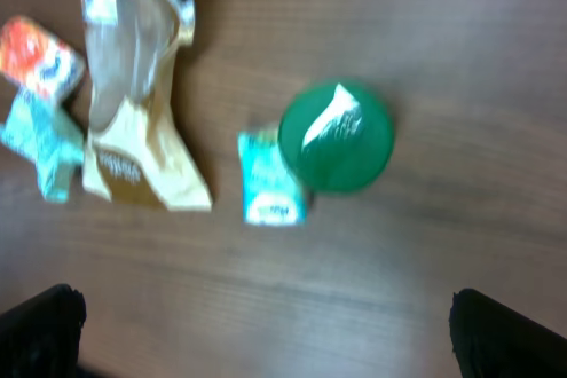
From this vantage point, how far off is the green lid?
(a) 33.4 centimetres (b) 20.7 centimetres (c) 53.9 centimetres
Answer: (b) 20.7 centimetres
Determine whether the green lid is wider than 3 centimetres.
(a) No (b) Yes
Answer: (b) Yes
